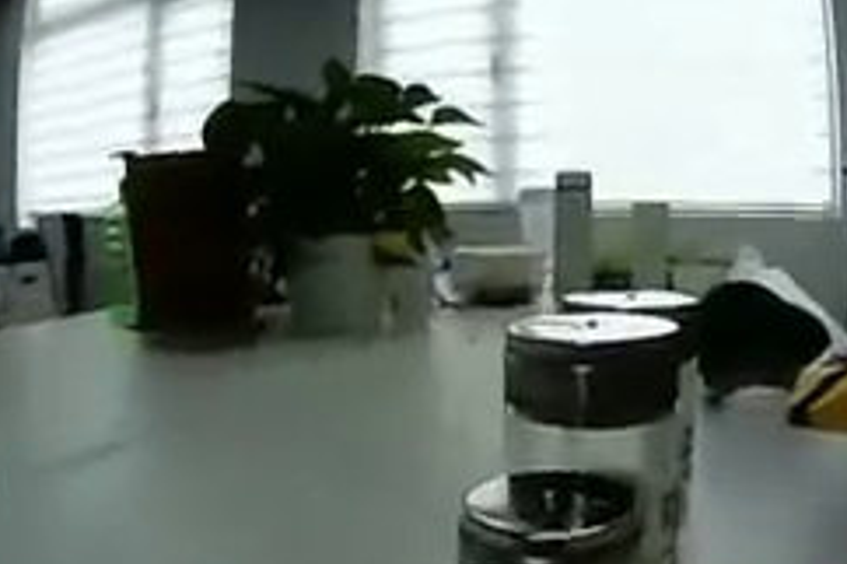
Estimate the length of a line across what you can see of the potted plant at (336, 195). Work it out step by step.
Actual span: about 30.7 cm
Edge pixels: (256, 235), (457, 136)
Apparent span = sqrt((457 - 256)^2 + (235 - 136)^2) = 224 px
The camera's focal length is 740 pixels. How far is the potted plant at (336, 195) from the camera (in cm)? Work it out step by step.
Depth = focal length * actual span / apparent span = 740 * 30.7 / 224 = 101.4 cm
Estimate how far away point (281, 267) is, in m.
0.990
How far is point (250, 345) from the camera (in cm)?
90.0
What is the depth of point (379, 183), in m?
0.984
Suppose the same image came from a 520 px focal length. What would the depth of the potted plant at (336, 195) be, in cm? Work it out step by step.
Depth = focal length * actual span / apparent span = 520 * 30.7 / 224 = 71.3 cm
